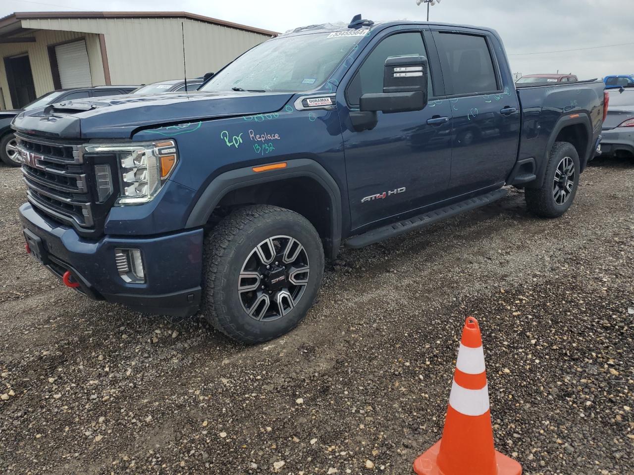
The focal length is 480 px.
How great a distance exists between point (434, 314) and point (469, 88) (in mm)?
2127

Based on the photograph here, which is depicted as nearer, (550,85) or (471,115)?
(471,115)

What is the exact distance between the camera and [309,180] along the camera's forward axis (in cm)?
314

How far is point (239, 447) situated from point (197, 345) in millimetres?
1028

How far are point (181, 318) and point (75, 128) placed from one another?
1.55m

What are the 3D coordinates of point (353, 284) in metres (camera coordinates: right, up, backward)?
(0.31, -0.40, -4.04)

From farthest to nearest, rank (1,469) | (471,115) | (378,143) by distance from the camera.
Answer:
(471,115) > (378,143) > (1,469)

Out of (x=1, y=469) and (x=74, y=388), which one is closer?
(x=1, y=469)

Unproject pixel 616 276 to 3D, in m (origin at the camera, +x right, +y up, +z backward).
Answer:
(2.45, -0.32, -3.92)

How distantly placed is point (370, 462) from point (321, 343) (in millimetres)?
1046

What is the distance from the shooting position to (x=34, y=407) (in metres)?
2.59

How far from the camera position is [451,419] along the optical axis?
198cm

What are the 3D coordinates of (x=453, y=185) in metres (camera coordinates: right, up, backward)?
(1.20, 0.46, -4.23)

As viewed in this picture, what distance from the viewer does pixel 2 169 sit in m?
9.59

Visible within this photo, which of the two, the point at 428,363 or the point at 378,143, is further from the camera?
the point at 378,143

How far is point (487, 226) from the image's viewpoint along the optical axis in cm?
548

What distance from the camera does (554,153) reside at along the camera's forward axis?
5.20 m

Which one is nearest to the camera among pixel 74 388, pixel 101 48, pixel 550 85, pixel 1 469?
pixel 1 469

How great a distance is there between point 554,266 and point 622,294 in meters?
0.67

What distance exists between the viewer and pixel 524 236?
16.6 feet

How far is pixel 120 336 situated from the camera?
3277 mm

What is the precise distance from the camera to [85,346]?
3.16 m

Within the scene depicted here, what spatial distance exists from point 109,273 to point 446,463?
6.28 feet
